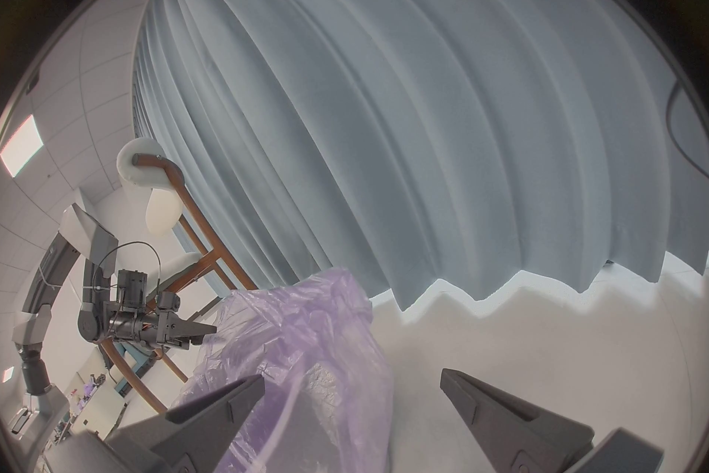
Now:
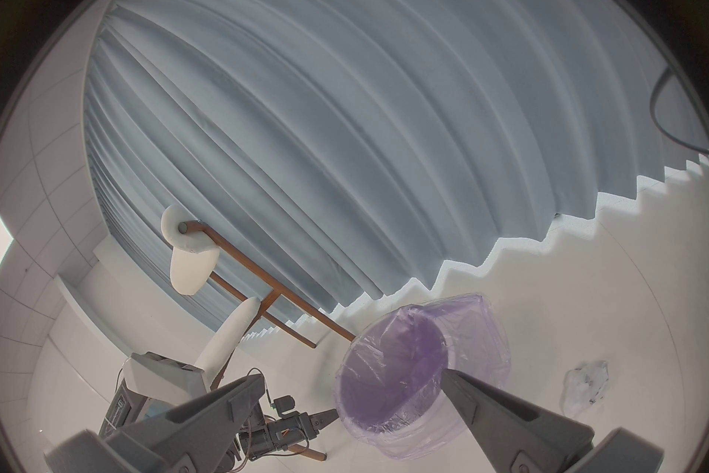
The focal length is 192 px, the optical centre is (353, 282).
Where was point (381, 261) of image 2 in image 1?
[355, 254]
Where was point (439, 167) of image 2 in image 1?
[447, 128]
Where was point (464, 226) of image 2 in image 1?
[470, 231]
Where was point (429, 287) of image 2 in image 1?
[402, 306]
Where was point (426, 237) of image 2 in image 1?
[420, 238]
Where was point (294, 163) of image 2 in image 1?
[277, 111]
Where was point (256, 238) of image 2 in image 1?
[237, 194]
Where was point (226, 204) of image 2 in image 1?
[218, 151]
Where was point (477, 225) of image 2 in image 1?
[493, 239]
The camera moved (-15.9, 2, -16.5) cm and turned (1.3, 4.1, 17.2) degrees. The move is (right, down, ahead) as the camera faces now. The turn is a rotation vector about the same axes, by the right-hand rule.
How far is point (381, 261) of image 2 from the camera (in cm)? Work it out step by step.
Match in image 1: (355, 254)
Lens distortion: small
With the camera's turn undone = (355, 254) rotated by (-1.3, -4.1, -17.2) degrees = (334, 261)
Parallax in x = 334 − 381 = -47 px
Pixels from centre = 334 − 353 = -19 px
Depth = (focal length × move right − pixels from centre × move ahead) ÷ parallax = (192 × (-15.9) − (-19) × (-16.5)) ÷ (-47) = (-3052.8 − 313.5) ÷ (-47) = -3366.3 ÷ (-47) = 71.6 cm
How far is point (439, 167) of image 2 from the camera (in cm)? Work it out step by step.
Match in image 1: (447, 128)
Lens distortion: too large to triangulate
Depth by eye ≈ 41.0 cm
